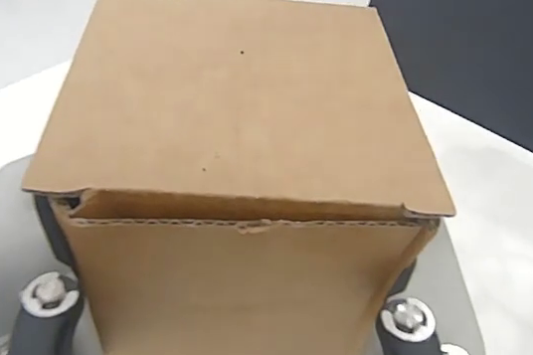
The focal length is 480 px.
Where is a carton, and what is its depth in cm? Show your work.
Location: (239, 225)
Edge pixels: (22, 177), (451, 199)
Apparent size = √((451 - 22)² + (199 - 177)²) = 430 px
Physical size ≈ 8.3 cm
Distance = focal length × physical size / apparent size = 480 × 8.3 / 430 = 9.3 cm
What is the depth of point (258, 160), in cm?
9.7
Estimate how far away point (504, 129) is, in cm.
100.4
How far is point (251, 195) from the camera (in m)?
0.09
